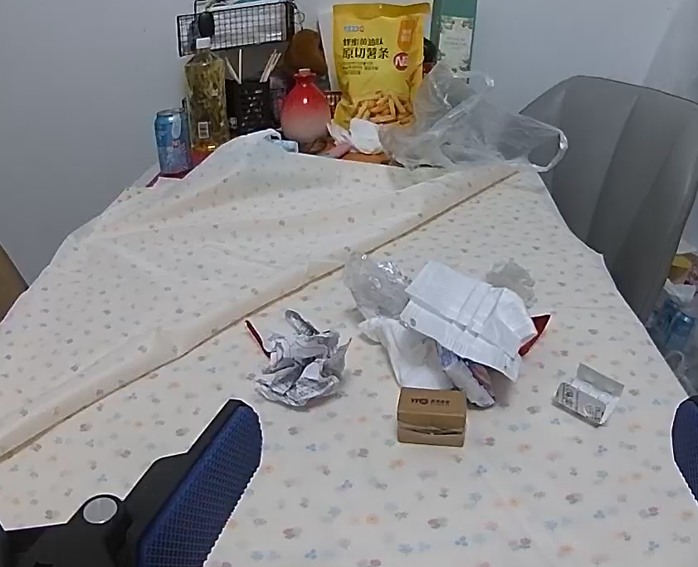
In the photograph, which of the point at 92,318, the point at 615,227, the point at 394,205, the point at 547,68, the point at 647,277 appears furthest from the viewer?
the point at 547,68

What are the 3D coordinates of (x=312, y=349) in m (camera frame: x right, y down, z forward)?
(-0.027, 0.046, 0.361)

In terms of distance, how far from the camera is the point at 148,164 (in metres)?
1.282

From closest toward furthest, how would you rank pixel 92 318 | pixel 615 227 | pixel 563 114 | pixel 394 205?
pixel 92 318, pixel 394 205, pixel 615 227, pixel 563 114

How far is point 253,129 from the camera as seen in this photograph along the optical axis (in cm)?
108.1

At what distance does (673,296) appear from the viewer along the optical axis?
1.125 meters

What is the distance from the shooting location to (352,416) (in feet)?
1.230

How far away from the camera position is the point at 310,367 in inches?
14.53

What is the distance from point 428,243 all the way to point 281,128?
0.533 m

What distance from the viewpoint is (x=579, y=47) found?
113.6 cm

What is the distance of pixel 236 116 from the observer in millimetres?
1065

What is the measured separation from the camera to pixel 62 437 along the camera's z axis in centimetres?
35.6

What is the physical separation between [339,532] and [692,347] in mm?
1234

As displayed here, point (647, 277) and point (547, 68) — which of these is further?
point (547, 68)

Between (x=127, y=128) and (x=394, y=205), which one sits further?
(x=127, y=128)

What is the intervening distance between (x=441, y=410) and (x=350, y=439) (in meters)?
0.071

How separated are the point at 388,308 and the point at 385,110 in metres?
0.686

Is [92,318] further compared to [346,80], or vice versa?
[346,80]

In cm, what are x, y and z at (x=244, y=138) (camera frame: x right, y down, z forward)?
(-16.6, -21.7, 75.2)

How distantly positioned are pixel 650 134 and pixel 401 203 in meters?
0.559

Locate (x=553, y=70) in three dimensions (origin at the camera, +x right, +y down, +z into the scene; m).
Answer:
(0.513, -0.558, 1.173)

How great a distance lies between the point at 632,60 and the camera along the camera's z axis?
114.2 cm

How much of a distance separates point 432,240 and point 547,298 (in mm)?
171
